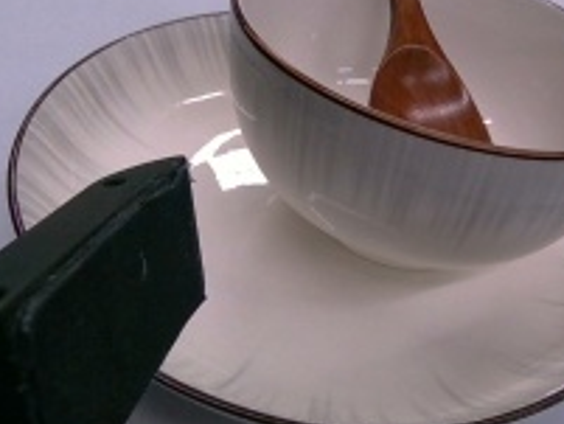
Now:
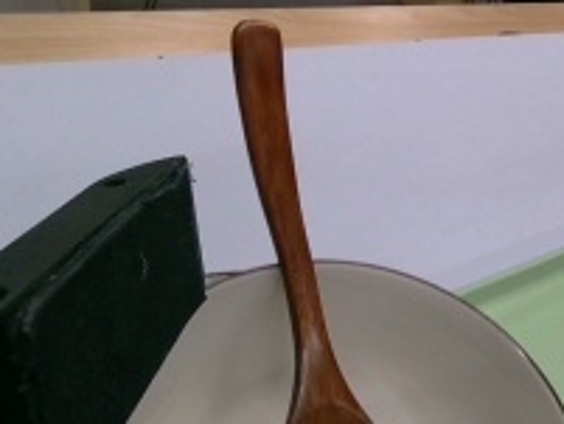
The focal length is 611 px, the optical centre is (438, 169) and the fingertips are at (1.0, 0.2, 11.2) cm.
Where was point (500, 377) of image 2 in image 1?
out of view
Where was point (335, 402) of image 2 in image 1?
[424, 48]
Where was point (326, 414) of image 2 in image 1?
[416, 55]
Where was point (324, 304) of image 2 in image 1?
out of view
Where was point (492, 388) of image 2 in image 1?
out of view
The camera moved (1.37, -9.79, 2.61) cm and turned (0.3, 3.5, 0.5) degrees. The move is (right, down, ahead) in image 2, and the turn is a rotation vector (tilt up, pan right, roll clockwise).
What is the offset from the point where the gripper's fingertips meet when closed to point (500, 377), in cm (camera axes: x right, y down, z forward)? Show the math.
Same point in image 1: out of view, so can't triangulate
Depth by eye ≈ 17.5 cm
Right of the camera = (x - centre x) * depth / focal length = (500 - 438) * 17.5 / 611 = 1.8 cm
Down from the camera = (y - centre y) * depth / focal length = (377 - 169) * 17.5 / 611 = 6.0 cm
From the fingertips = (right, down, depth) - fingertips = (1.8, 6.0, 17.5) - (1.0, 0.2, 11.2) = (0.8, 5.8, 6.3) cm
Would closing now pinch that exact spot? no
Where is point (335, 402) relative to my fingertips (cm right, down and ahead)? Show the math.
Same point in image 1: (424, 48)
Lens distortion: small
With the camera's turn undone = (424, 48) rotated by (-0.3, -3.5, -0.5) degrees = (386, 51)
Shift in y = 51 - 402 = -351 px
Pixels from centre = 51 - 169 = -118 px
Depth = (focal length * move down - pixels from centre * move ahead) / shift = (611 * (-9.79) - (-118) * 2.61) / (-351) = (-5981.69 - (-307.98)) / (-351) = -5673.71 / (-351) = 16.2 cm
Right of the camera = (x - centre x) * depth / focal length = (335 - 438) * 16.2 / 611 = -2.7 cm
Down from the camera = (y - centre y) * depth / focal length = (402 - 169) * 16.2 / 611 = 6.2 cm
From the fingertips = (right, down, depth) - fingertips = (-2.7, 6.2, 16.2) - (1.0, 0.2, 11.2) = (-3.7, 6.0, 5.0) cm
Would closing now pinch that exact spot? no
